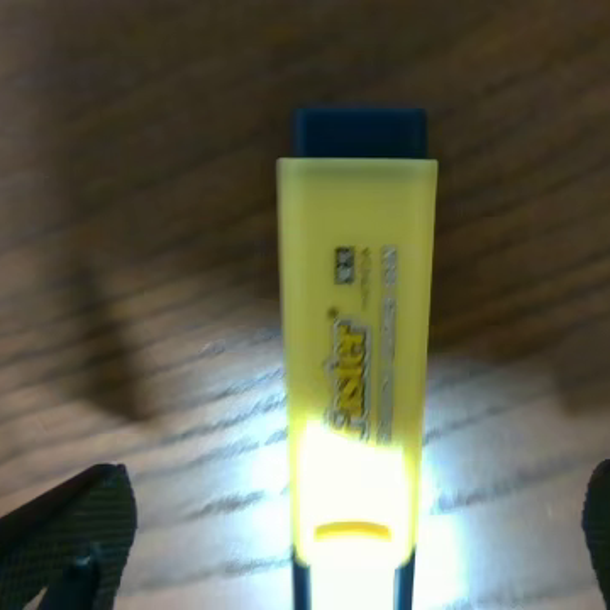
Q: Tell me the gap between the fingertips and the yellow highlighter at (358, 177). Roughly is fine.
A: The Euclidean distance from the gripper fingertips to the yellow highlighter at (358, 177) is 6 centimeters.
